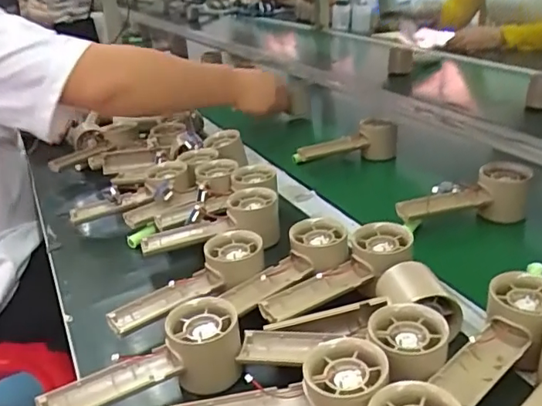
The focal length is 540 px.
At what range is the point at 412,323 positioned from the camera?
1.340 ft

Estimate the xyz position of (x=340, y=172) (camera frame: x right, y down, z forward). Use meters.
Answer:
(0.111, -0.049, 0.871)

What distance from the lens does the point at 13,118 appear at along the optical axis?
759 mm

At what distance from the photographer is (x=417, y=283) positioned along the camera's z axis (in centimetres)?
47.9

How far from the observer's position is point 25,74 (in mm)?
689

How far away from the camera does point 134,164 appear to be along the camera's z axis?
33.39 inches

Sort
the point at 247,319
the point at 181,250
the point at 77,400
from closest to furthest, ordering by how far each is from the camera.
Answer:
1. the point at 77,400
2. the point at 247,319
3. the point at 181,250

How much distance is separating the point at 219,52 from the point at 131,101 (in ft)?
3.65

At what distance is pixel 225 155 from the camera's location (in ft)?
2.51

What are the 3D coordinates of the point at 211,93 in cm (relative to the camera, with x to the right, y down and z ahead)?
(-9.9, -18.1, 89.6)

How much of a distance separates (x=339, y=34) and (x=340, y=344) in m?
1.87

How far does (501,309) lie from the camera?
42.2cm

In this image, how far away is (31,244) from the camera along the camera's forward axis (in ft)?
3.18

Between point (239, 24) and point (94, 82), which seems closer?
point (94, 82)

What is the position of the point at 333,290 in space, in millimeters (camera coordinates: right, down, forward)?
(57, 81, 502)

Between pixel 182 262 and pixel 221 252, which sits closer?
pixel 221 252

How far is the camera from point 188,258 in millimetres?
602

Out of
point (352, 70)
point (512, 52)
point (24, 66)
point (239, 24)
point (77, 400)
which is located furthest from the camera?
point (239, 24)

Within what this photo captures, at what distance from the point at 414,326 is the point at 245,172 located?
1.148 ft

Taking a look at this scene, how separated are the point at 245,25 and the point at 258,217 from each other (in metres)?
2.23

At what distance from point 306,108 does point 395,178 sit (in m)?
0.24

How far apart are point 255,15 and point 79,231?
6.812 feet

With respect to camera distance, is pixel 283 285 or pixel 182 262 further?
pixel 182 262
